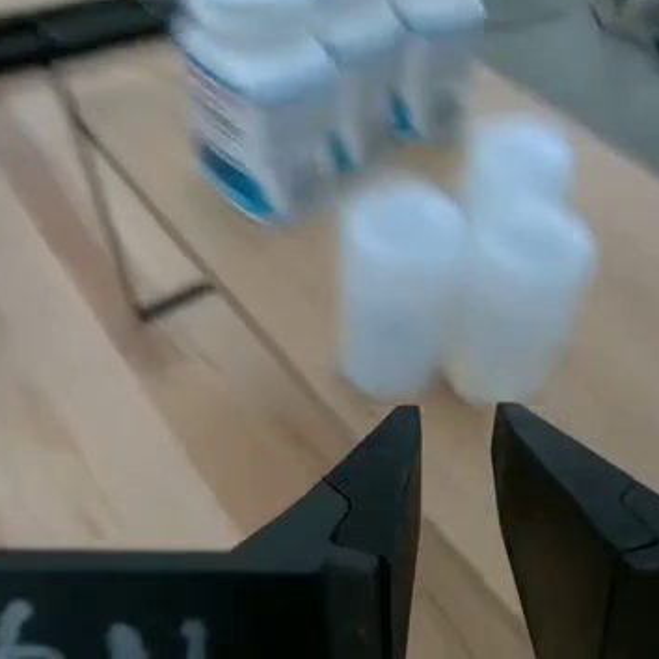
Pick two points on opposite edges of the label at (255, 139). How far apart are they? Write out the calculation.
Actual size ≈ 4.9 cm
Edge pixels: (196, 141), (328, 138)
Size in pixels = √((328 - 196)² + (141 - 138)²) = 132 px
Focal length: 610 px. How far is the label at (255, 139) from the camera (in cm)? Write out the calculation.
Depth = focal length · actual size / size in pixels = 610 · 4.9 / 132 = 22.6 cm
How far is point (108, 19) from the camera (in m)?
0.625
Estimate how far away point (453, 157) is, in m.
0.278
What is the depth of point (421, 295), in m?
0.161
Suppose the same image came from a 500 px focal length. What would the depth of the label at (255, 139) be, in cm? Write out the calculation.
Depth = focal length · actual size / size in pixels = 500 · 4.9 / 132 = 18.6 cm
